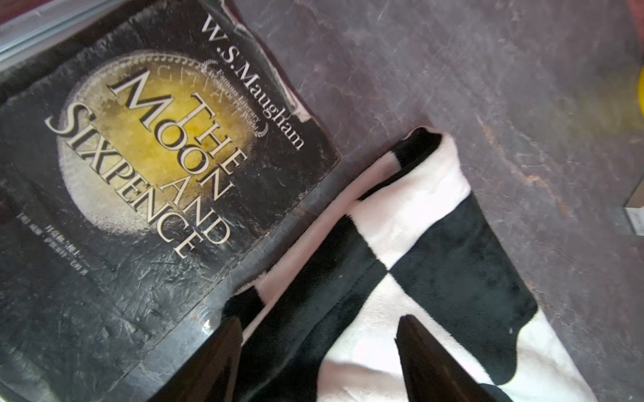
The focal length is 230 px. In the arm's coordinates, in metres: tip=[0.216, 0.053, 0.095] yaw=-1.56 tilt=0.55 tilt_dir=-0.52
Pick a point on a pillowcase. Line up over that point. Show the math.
Pillowcase: pixel (436, 251)
Spot straight below the gripper: (293, 278)
Offset right in the picture ≈ 0.132 m
Offset up in the picture ≈ 0.006 m
Picture right, in the arm's axes = (cos(yaw), sin(yaw)) = (cos(-1.56), sin(-1.56)) = (0.011, -1.000)
Picture up, in the arm's axes = (-sin(yaw), cos(yaw)) = (1.000, 0.011)
Move = offset right × picture right + offset up × picture up = 0.132 × (0.011, -1.000) + 0.006 × (1.000, 0.011) = (0.007, -0.132) m
Goal = tip + move = (0.216, 0.053) + (0.007, -0.132) = (0.223, -0.079) m
Length of the move = √(0.007² + (-0.132)²) = 0.132 m
Lined up to begin with (within 0.02 m)? 0.132 ≥ 0.02, so no
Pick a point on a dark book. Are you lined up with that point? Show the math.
Dark book: pixel (157, 174)
Spot straight below the gripper: (293, 278)
Offset right in the picture ≈ -0.080 m
Offset up in the picture ≈ 0.065 m
Picture right, in the arm's axes = (cos(yaw), sin(yaw)) = (cos(-1.56), sin(-1.56)) = (0.011, -1.000)
Picture up, in the arm's axes = (-sin(yaw), cos(yaw)) = (1.000, 0.011)
Move = offset right × picture right + offset up × picture up = -0.080 × (0.011, -1.000) + 0.065 × (1.000, 0.011) = (0.064, 0.081) m
Goal = tip + move = (0.216, 0.053) + (0.064, 0.081) = (0.280, 0.134) m
Length of the move = √(0.064² + 0.081²) = 0.103 m
Lined up (within 0.02 m)? 0.103 ≥ 0.02, so no
